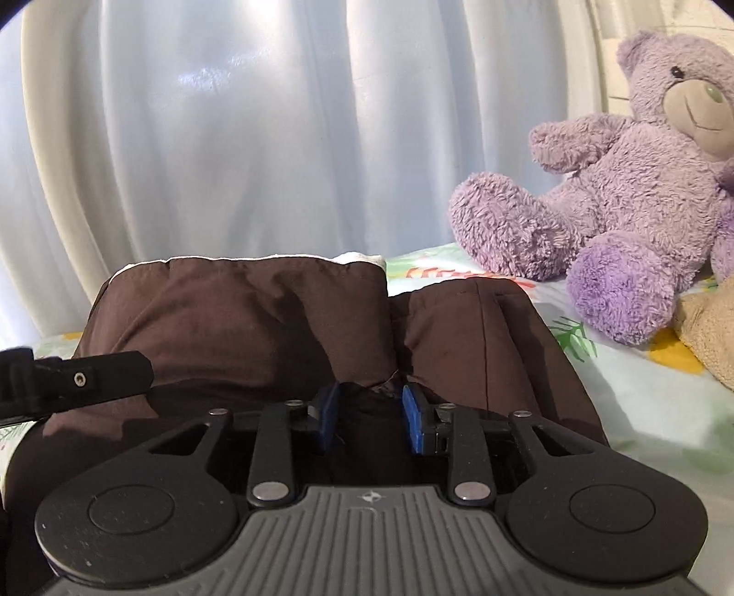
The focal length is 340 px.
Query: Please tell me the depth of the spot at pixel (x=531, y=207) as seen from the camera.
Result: 28.2 centimetres
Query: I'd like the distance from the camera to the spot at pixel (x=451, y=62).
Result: 38.4 centimetres
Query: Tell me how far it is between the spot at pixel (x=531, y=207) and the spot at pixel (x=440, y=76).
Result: 26.6 centimetres
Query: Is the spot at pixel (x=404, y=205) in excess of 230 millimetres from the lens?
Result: yes
